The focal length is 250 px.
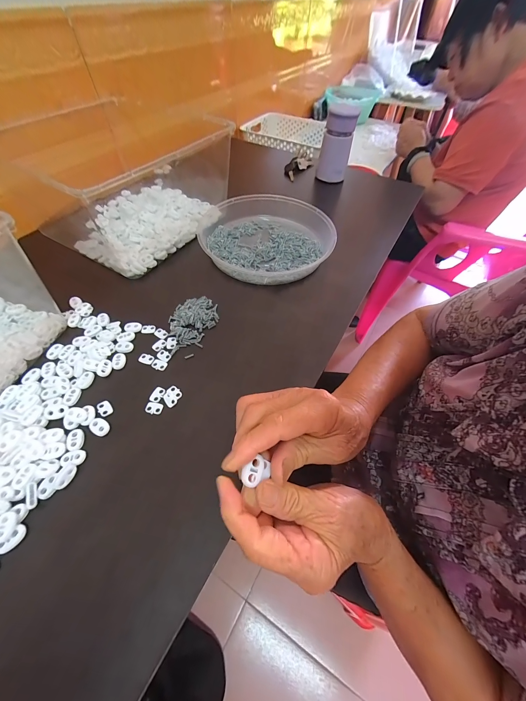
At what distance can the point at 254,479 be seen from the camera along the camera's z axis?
179 mm

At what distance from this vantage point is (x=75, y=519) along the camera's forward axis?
0.23 meters

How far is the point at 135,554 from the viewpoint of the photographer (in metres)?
0.22

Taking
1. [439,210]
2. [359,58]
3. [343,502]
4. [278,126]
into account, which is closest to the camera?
[343,502]

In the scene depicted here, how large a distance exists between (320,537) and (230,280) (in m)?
0.36

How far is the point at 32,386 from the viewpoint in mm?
295

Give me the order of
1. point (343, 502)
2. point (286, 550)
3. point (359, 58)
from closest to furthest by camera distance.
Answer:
1. point (286, 550)
2. point (343, 502)
3. point (359, 58)

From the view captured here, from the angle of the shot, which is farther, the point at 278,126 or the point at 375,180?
the point at 278,126

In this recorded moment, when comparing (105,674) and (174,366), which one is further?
(174,366)

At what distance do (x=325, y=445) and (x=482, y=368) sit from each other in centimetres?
15.8

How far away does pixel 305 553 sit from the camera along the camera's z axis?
0.15m

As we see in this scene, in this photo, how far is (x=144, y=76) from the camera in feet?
1.74

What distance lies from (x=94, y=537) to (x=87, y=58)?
0.75 metres

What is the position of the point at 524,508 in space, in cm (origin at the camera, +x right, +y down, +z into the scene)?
(17.9, 10.8, 17.4)

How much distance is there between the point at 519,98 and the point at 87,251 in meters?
1.04

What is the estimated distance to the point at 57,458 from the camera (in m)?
0.25

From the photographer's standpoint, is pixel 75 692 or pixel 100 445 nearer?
pixel 75 692

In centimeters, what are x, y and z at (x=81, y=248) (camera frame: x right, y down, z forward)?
(-31.7, -17.7, 44.2)

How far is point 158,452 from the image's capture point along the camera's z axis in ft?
0.87

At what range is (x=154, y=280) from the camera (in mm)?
418

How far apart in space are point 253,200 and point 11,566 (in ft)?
1.96

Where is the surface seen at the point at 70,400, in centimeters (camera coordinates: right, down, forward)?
(-22.1, 5.7, 29.0)

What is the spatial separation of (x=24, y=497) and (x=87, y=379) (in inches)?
4.91
